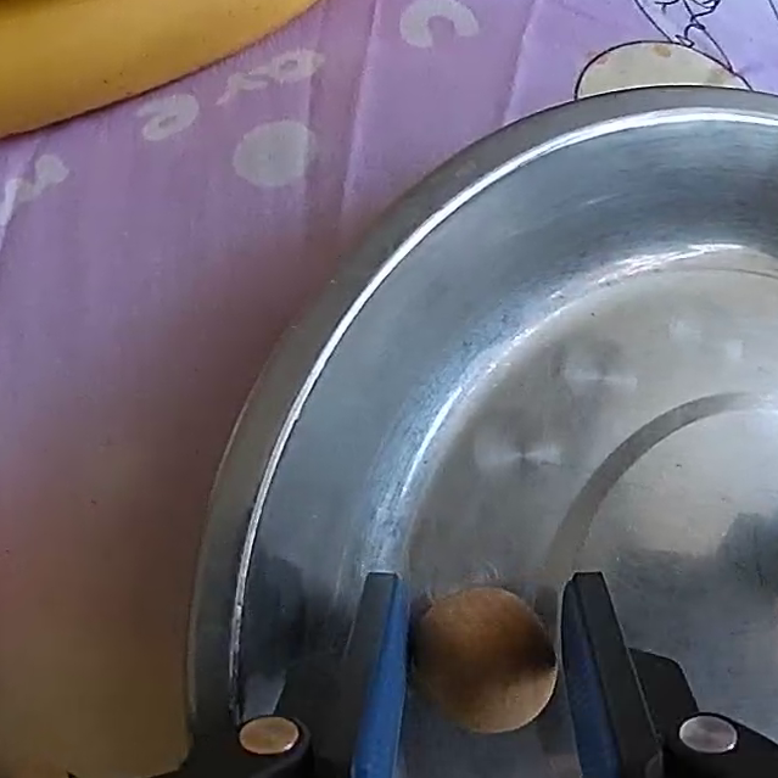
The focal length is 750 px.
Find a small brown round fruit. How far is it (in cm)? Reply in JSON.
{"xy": [485, 664], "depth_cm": 11.9}
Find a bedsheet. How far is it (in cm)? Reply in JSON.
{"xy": [72, 301], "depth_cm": 13.9}
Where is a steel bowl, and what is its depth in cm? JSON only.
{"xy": [654, 340], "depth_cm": 16.4}
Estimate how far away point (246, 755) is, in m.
0.075
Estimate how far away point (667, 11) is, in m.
0.197
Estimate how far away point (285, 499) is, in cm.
11.3
